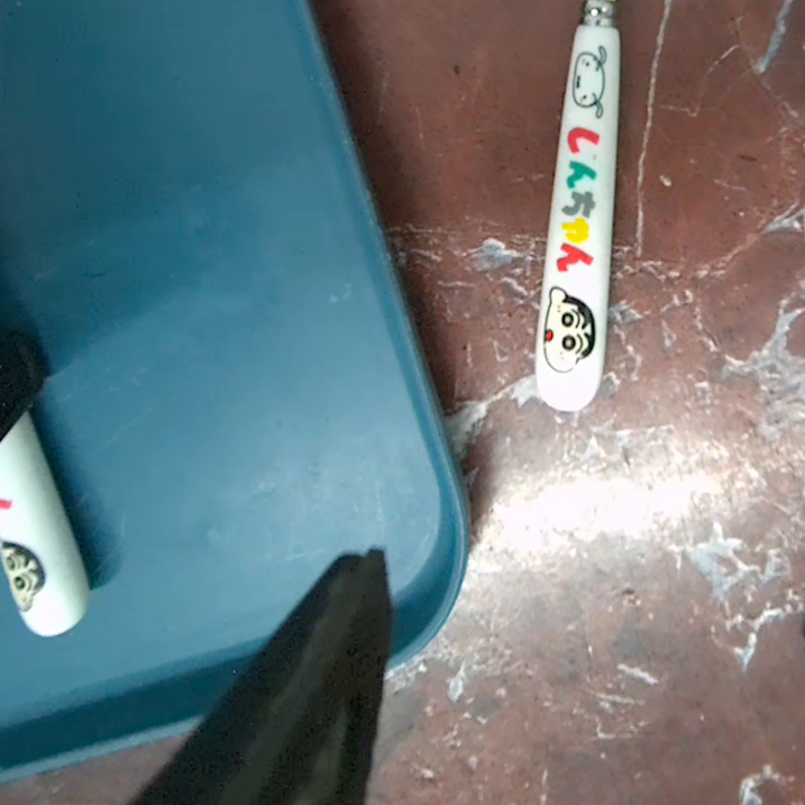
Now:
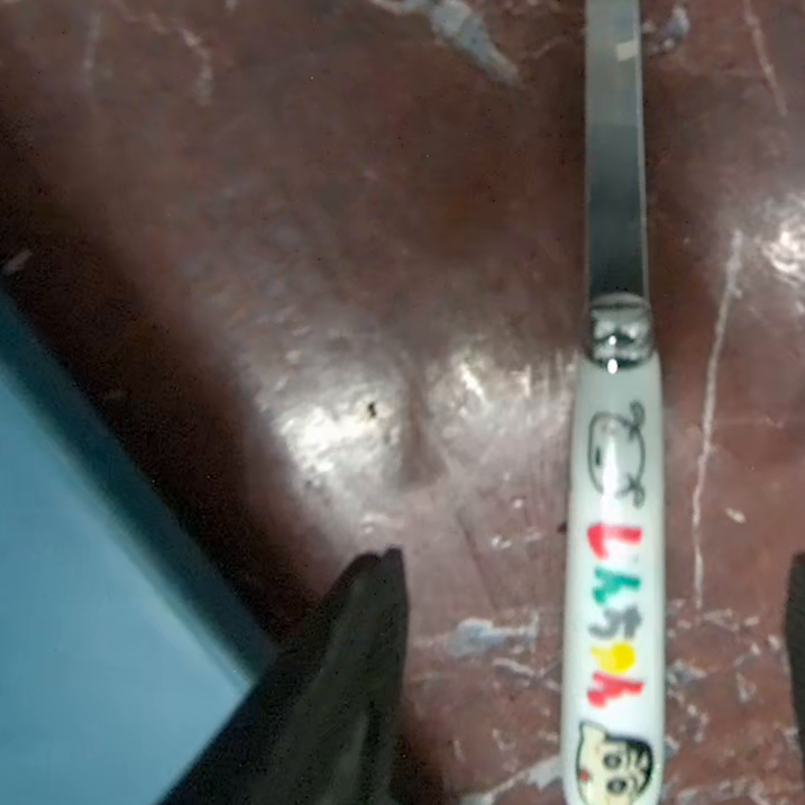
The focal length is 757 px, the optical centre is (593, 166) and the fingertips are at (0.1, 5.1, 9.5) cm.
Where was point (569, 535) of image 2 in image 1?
[558, 150]
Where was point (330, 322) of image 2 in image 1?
[444, 8]
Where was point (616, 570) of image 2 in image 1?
[582, 162]
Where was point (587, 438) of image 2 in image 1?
[574, 73]
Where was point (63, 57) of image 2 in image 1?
out of view
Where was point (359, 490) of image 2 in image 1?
[441, 124]
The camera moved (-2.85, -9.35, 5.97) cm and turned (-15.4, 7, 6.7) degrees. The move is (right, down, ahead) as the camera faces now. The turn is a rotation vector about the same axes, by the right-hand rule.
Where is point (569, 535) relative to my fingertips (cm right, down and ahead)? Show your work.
In image 1: (558, 150)
Lens distortion: small
Corrected for the turn = (558, 150) rotated by (15.4, -7, -6.7) degrees = (446, -51)
Shift in y = -51 - 535 = -586 px
Pixels from centre = -51 - 166 = -217 px
Depth = (focal length × move down - pixels from centre × move ahead) / shift = (757 × (-9.35) - (-217) × 5.97) / (-586) = (-7077.95 - (-1295.49)) / (-586) = -5782.46 / (-586) = 9.9 cm
Right of the camera ≈ -0.3 cm
Down from the camera ≈ 4.5 cm
From the fingertips = (right, down, depth) - fingertips = (-0.3, 4.5, 9.9) - (0.1, 5.1, 9.5) = (-0.4, -0.6, 0.4) cm
Would the fingertips close on that exact spot? maybe
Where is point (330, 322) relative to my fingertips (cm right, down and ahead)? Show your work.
In image 1: (444, 8)
Lens distortion: small
Corrected for the turn = (444, 8) rotated by (15.4, -7, -6.7) degrees = (291, -205)
Shift in y = -205 - 322 = -527 px
Pixels from centre = -205 - 166 = -371 px
Depth = (focal length × move down - pixels from centre × move ahead) / shift = (757 × (-9.35) - (-371) × 5.97) / (-527) = (-7077.95 - (-2214.87)) / (-527) = -4863.08 / (-527) = 9.2 cm
Right of the camera = (x - centre x) × depth / focal length = (330 - 593) × 9.2 / 757 = -3.2 cm
Down from the camera = (y - centre y) × depth / focal length = (322 - 166) × 9.2 / 757 = 1.9 cm
From the fingertips = (right, down, depth) - fingertips = (-3.2, 1.9, 9.2) - (0.1, 5.1, 9.5) = (-3.3, -3.2, -0.3) cm
Would the fingertips close on that exact spot? no
